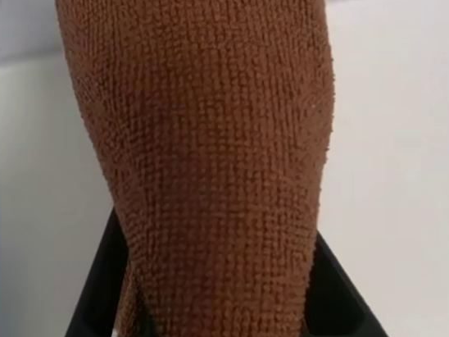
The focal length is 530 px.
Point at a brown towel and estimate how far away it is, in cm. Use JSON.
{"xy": [200, 138], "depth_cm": 7.5}
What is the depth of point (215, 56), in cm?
7.6
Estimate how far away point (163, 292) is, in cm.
7.7
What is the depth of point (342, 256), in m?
0.28
